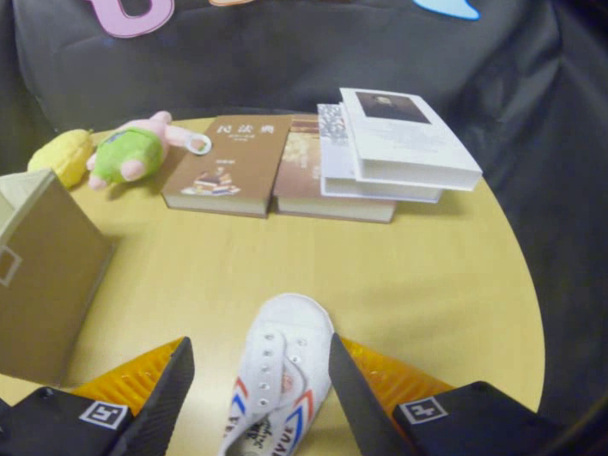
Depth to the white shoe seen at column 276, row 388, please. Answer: About 20.1 centimeters.
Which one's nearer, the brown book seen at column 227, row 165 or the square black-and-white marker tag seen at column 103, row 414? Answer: The square black-and-white marker tag.
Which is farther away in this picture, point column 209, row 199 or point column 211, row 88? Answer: Point column 211, row 88.
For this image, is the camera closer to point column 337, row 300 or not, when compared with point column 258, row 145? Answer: Yes.
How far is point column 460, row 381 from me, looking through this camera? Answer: About 23.3 centimeters.
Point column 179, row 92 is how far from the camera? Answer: About 65.8 centimeters.
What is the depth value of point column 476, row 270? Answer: About 31.8 centimeters.
